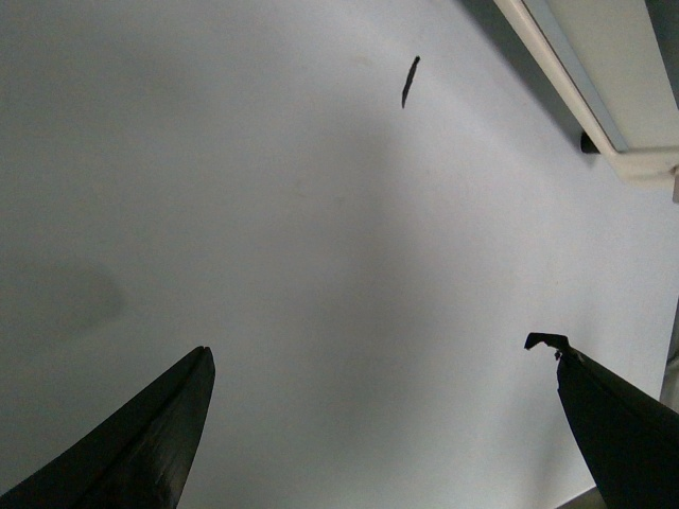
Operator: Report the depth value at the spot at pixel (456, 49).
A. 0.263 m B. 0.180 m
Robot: B.
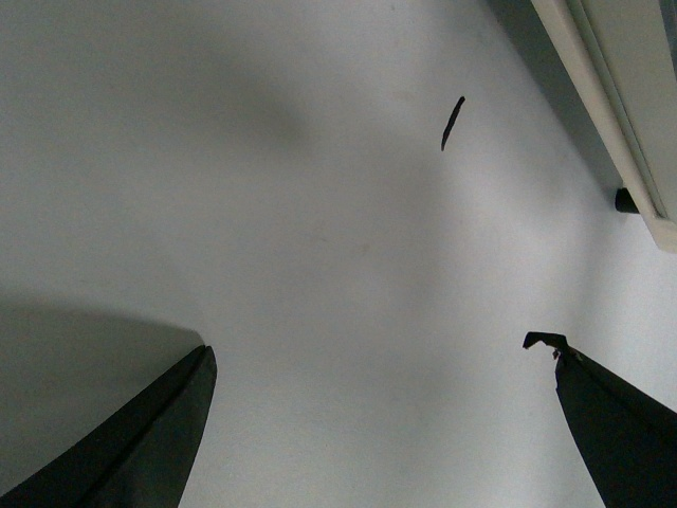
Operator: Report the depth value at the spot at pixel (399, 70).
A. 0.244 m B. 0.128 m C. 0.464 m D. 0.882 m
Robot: B.
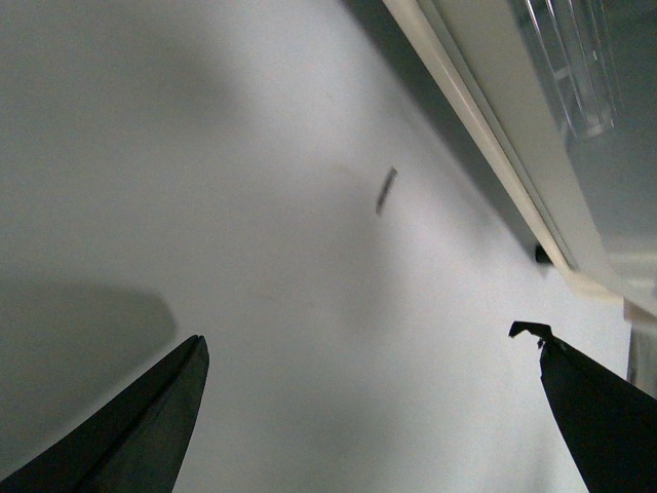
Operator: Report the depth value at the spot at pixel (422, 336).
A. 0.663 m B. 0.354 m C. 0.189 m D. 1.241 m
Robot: C.
